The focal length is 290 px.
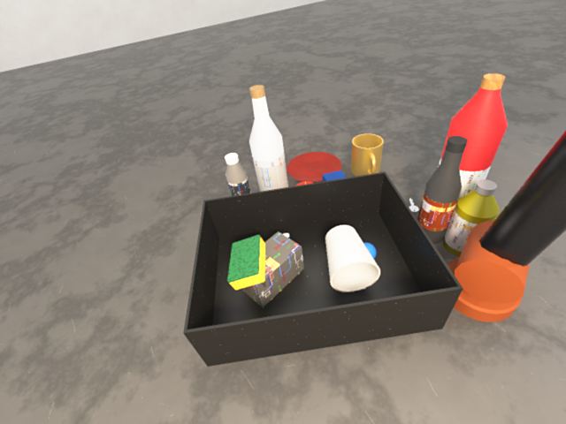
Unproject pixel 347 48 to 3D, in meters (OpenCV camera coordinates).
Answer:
(0.400, -1.024, 1.836)

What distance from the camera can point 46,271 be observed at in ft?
2.300

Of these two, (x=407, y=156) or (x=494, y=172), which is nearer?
(x=494, y=172)

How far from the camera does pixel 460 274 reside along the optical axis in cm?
47.1

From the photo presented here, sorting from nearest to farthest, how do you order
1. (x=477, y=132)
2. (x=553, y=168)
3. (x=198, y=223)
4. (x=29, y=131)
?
1. (x=553, y=168)
2. (x=477, y=132)
3. (x=198, y=223)
4. (x=29, y=131)

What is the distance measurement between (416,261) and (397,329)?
0.135 meters

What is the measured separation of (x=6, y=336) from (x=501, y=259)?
894mm

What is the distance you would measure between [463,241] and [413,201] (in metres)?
0.186

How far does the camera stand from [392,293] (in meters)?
0.551

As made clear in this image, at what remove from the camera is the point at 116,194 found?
35.89 inches

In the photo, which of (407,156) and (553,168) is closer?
(553,168)

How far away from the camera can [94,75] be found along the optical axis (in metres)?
2.062

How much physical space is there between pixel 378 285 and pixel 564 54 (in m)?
1.602

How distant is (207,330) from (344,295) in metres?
0.266

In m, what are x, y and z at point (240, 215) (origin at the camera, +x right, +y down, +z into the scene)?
(-0.098, 0.009, 0.674)

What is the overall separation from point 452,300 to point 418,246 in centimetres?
11.5

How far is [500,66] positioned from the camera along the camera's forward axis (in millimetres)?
1323

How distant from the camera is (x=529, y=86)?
1142 mm

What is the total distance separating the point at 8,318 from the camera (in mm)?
613

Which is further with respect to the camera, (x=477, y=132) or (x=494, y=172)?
(x=494, y=172)

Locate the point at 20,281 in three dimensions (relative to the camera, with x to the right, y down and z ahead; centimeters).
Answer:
(-61.3, 16.2, 68.7)

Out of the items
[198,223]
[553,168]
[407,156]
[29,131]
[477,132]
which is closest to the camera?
[553,168]

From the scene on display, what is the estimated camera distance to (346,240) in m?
0.546
